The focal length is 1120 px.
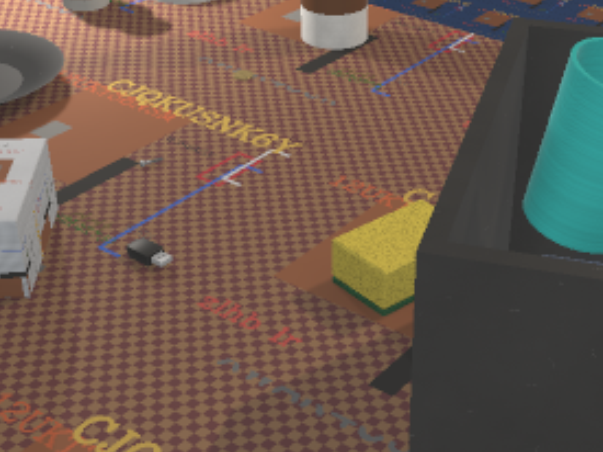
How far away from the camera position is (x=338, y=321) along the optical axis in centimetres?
83.6

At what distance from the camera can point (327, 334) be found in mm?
822

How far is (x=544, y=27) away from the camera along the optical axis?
2.428 ft

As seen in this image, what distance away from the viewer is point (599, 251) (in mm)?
630

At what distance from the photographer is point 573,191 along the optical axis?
2.009ft

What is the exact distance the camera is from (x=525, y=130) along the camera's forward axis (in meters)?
0.783

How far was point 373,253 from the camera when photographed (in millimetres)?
838

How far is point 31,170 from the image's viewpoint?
0.900m

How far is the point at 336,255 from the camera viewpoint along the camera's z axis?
859 mm
